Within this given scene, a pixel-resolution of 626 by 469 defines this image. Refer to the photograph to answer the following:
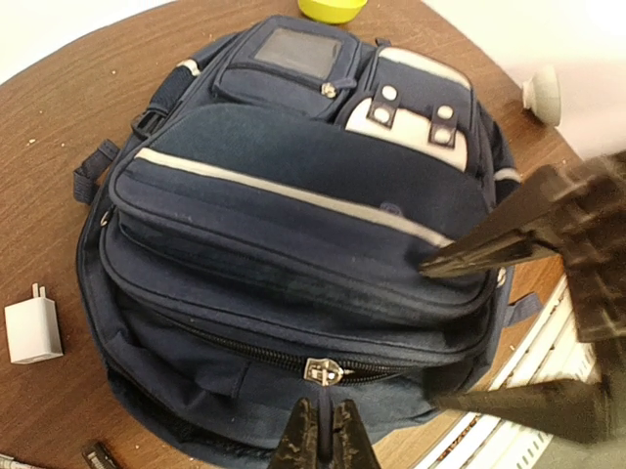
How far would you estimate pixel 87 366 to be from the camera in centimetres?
22.6

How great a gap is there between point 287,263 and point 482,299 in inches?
4.06

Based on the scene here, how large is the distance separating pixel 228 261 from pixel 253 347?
0.045 m

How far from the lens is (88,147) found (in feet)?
0.963

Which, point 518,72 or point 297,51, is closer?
point 297,51

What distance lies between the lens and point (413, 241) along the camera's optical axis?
0.563 feet

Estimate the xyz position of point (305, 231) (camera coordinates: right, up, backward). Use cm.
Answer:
(-0.8, 0.7, -16.3)

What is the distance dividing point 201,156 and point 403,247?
13.4 centimetres

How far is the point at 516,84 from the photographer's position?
50.5 centimetres

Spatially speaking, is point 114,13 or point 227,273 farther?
point 114,13

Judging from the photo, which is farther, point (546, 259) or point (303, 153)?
point (546, 259)

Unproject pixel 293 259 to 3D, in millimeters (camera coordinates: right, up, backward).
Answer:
(-13, -7, -150)

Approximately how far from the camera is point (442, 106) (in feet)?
1.011

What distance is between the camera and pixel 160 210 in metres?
0.157

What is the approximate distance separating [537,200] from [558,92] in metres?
0.466

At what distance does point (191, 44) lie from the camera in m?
0.372

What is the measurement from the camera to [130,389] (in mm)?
180

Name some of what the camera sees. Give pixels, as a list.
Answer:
- white charger [31,331]
- silver zipper slider [325,371]
